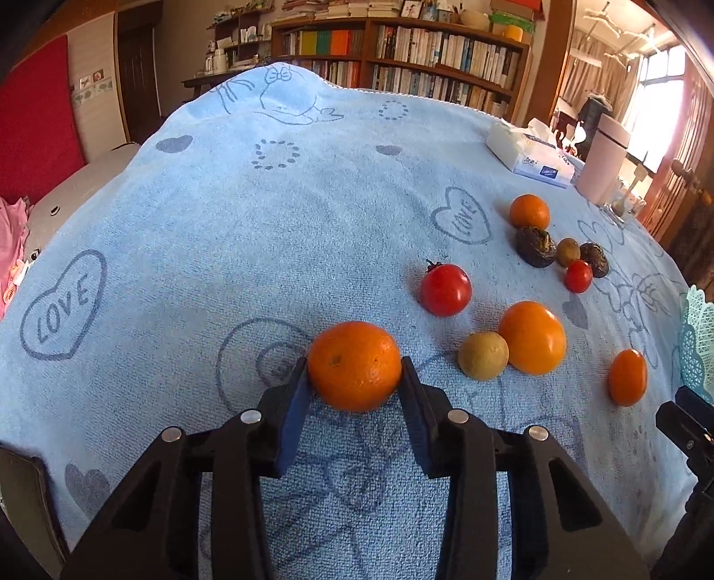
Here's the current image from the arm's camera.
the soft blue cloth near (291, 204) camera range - 20 cm.
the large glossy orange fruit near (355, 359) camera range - 10 cm.
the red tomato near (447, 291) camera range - 14 cm.
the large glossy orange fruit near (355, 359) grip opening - 4 cm.
